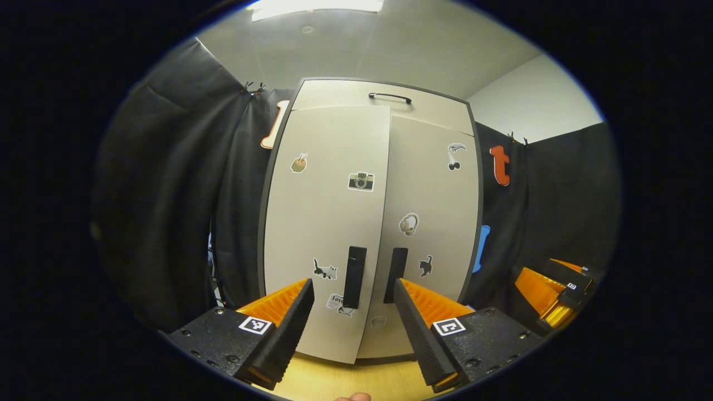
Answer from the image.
distance from camera to the point at <254, 231>, in inches? Close to 24.7 inches.
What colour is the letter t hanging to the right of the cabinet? The letter t is red-orange.
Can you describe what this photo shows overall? A pale cabinet with two doors and a drawer above them stands in front of the gripper, with small stickers scattered over its doors. Dark curtains hang on both sides, with a few large coloured letters on them. Two gripper jaws reach in from the bottom of the view.
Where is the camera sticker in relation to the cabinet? On the left door
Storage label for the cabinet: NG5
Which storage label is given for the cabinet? The storage label for the cabinet is NG5.
